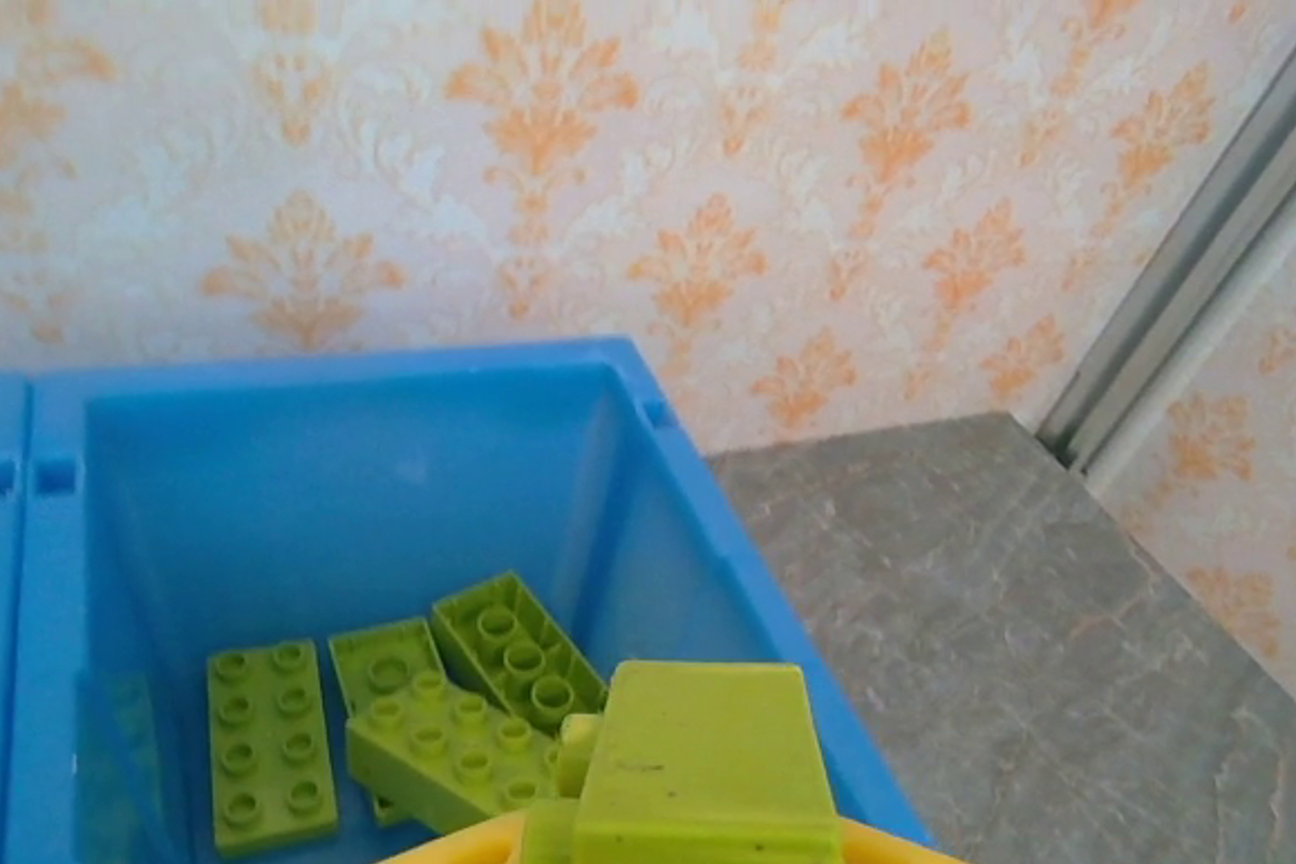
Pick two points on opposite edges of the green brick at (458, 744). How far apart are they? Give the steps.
Actual span ≈ 3.5 cm
Opposite edges: (414, 815), (485, 703)
Apparent span = √((485 − 414)² + (815 − 703)²) = 133 px
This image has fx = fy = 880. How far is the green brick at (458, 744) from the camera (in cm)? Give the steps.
Distance from the camera = focal length × actual span / apparent span = 880 × 3.5 / 133 = 23.2 cm
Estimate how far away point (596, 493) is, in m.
0.276
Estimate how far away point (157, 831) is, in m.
0.198
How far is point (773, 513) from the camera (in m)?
0.397
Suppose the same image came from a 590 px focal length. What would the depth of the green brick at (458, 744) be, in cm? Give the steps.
Distance from the camera = focal length × actual span / apparent span = 590 × 3.5 / 133 = 15.5 cm
